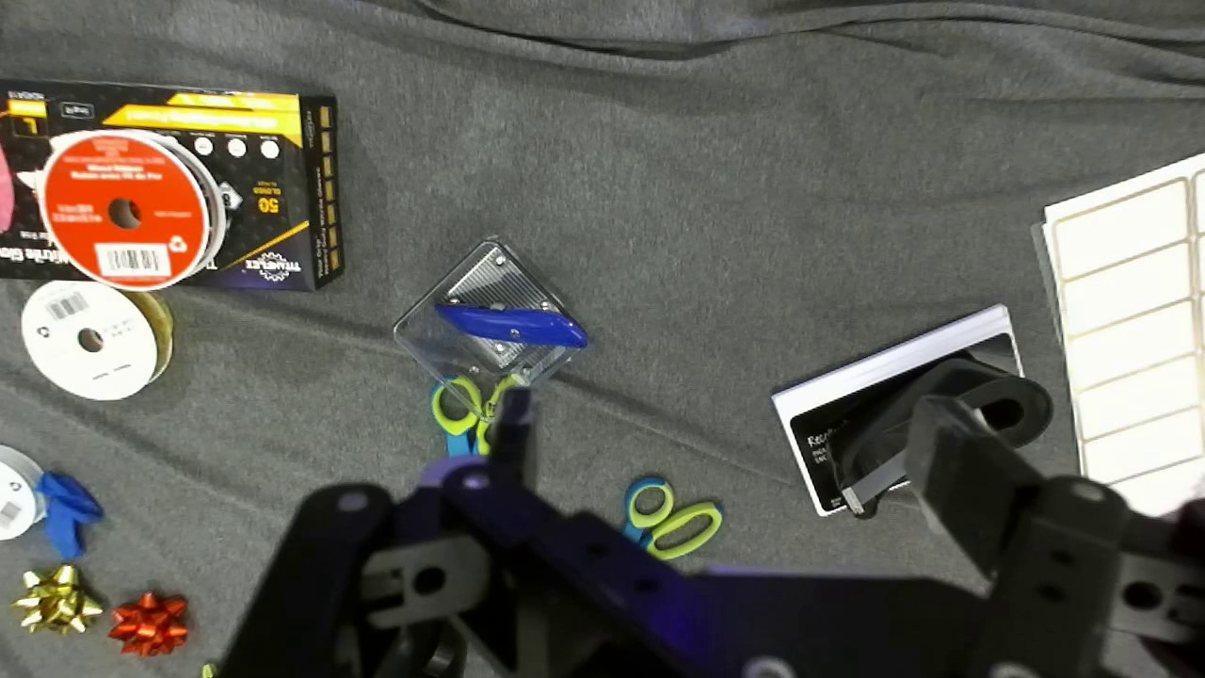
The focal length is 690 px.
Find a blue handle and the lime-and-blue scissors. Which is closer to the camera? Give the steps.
Blue handle: pixel (524, 326), depth ≈ 52.0 cm
Lime-and-blue scissors: pixel (650, 525), depth ≈ 60.7 cm
Compare the depths: 52.0 < 60.7
Closer: blue handle
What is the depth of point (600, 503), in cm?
61.0
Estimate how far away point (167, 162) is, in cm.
42.5
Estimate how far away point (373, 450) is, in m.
0.592
